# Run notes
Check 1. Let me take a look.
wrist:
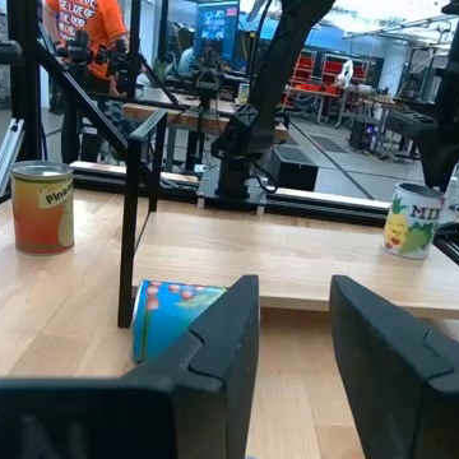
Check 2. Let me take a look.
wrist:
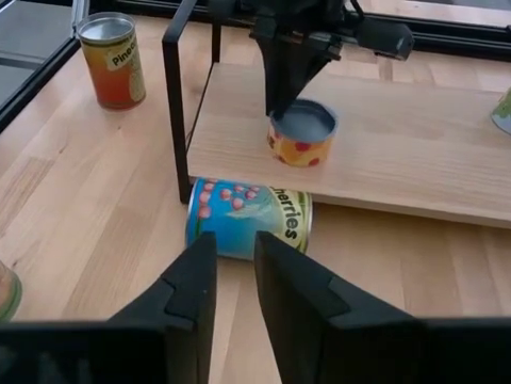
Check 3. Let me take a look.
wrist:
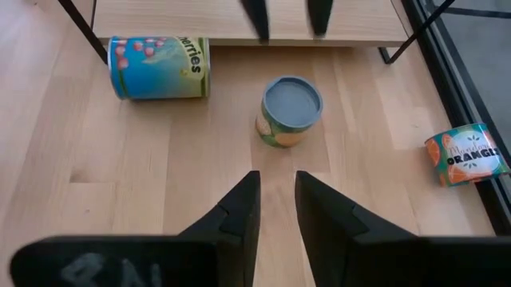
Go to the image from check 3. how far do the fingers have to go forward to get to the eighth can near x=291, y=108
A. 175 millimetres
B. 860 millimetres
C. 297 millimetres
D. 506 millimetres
A. 175 millimetres
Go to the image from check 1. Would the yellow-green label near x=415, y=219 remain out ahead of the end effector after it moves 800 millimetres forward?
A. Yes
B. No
B. No
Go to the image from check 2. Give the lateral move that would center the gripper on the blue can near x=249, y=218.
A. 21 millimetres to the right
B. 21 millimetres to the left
A. 21 millimetres to the right
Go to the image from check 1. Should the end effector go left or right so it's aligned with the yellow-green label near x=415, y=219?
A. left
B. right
B. right
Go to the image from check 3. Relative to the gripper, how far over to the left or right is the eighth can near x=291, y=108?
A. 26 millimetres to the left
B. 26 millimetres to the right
B. 26 millimetres to the right
